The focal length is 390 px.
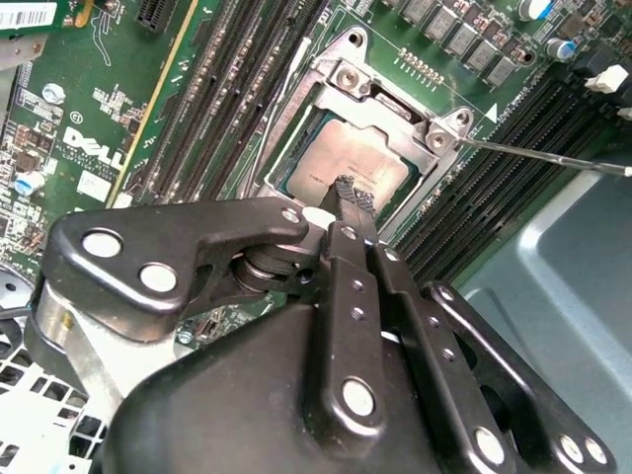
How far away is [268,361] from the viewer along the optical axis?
6.9 centimetres

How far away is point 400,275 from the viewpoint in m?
0.12

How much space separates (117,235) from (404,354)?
0.214ft

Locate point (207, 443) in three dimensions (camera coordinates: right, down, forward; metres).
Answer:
(-0.014, 0.028, 0.051)

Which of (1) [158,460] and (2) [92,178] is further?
(2) [92,178]

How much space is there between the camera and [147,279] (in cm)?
6.8

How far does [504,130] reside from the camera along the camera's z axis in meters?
0.17

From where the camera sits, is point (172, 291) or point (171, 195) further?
point (171, 195)

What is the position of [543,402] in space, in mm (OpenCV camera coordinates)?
(53, 39, 90)

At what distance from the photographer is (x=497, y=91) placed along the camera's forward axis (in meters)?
0.16

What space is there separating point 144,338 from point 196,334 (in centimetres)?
15.4

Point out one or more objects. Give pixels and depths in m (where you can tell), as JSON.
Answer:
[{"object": "white barcode sticker", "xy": [25, 15]}, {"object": "socket", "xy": [394, 108], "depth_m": 0.158}]

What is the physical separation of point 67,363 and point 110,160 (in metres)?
0.12

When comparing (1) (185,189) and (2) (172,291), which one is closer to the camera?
(2) (172,291)

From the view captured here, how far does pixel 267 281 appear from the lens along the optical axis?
0.11 metres

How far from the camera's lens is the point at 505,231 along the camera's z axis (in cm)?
19.4

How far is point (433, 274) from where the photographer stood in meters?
0.21

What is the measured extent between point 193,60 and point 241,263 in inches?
3.48
